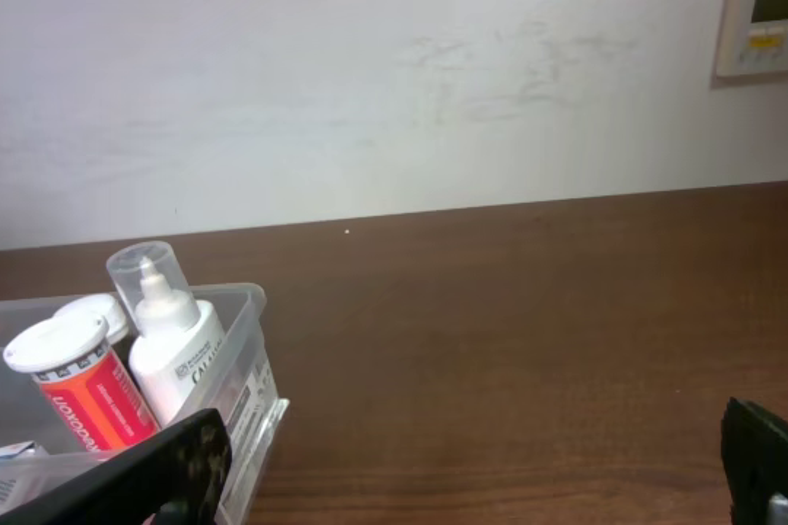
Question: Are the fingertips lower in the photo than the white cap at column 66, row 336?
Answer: yes

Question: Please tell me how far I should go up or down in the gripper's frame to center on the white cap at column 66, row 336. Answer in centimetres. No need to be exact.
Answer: 4 down

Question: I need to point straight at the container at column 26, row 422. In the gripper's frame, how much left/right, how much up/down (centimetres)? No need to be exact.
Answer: 31 to the left, 18 down

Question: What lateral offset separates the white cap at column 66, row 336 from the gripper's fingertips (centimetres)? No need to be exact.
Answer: 16 to the left

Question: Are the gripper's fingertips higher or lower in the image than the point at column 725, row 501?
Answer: higher

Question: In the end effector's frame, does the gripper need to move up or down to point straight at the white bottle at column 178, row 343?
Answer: down

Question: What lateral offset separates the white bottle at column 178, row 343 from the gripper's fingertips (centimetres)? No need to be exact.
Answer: 15 to the left

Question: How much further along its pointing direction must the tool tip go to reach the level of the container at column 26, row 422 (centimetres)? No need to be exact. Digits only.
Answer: 19

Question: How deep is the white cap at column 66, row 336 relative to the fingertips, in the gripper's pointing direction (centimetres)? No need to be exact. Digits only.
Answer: 9

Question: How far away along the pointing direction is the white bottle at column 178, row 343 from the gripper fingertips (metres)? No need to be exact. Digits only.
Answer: 0.13

